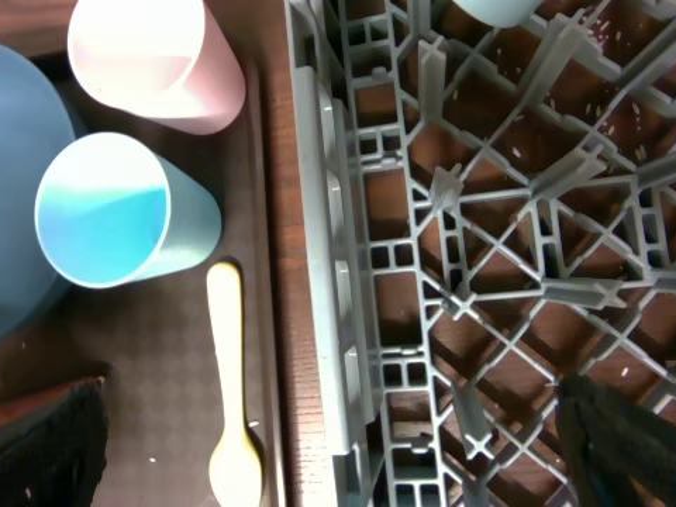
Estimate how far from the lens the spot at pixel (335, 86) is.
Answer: Its depth is about 0.251 m.
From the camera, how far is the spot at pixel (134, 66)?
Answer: About 0.259 m.
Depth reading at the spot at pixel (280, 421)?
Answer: Maybe 0.283 m.
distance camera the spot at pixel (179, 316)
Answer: 0.298 m or so.
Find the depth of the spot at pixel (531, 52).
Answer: Looks like 0.263 m.
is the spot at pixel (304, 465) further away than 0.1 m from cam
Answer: Yes
